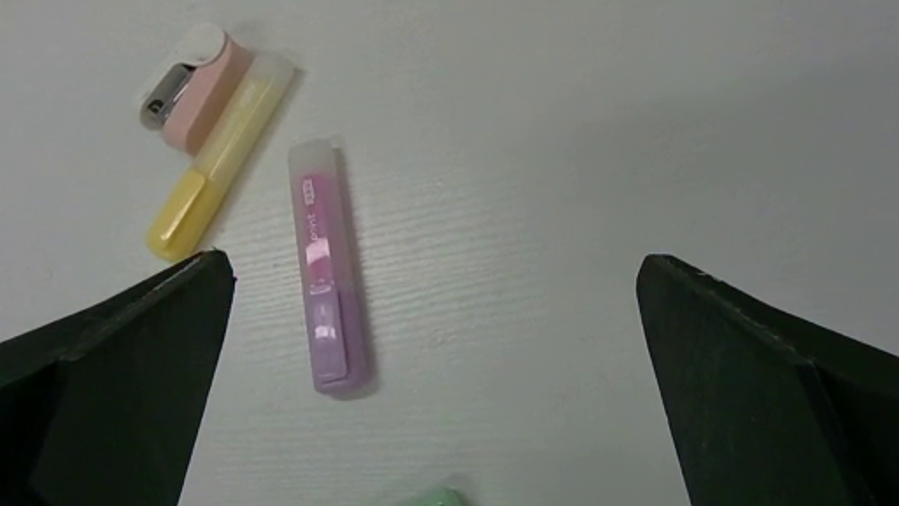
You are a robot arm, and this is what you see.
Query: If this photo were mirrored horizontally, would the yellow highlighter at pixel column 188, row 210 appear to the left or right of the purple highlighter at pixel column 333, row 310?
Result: right
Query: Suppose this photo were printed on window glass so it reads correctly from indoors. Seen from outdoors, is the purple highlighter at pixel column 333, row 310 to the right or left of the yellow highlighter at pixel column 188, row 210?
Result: left
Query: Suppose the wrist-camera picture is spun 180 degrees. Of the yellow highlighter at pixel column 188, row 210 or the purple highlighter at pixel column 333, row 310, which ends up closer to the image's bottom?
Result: the yellow highlighter
